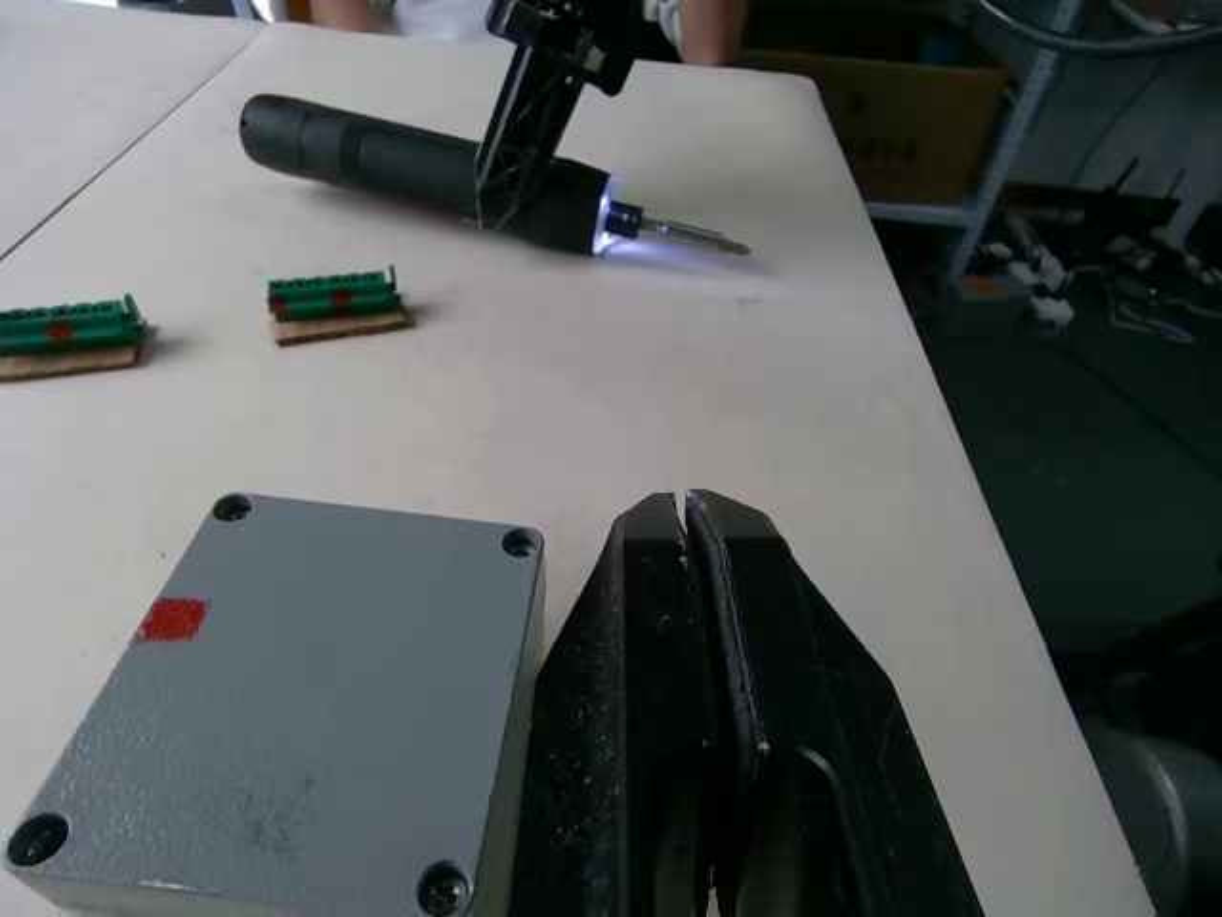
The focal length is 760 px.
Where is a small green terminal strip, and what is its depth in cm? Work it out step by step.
Position in the image: (340, 295)
Opposite edges: (267, 303), (396, 288)
Span in pixels = sqrt((396 - 267)**2 + (303 - 288)**2) = 130 px
True span ~ 4.7 cm
Distance = focal length * true span / span in pixels = 760 * 4.7 / 130 = 27.5 cm
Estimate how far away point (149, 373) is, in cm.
26.8
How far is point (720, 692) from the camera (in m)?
0.07
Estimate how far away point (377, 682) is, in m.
0.13
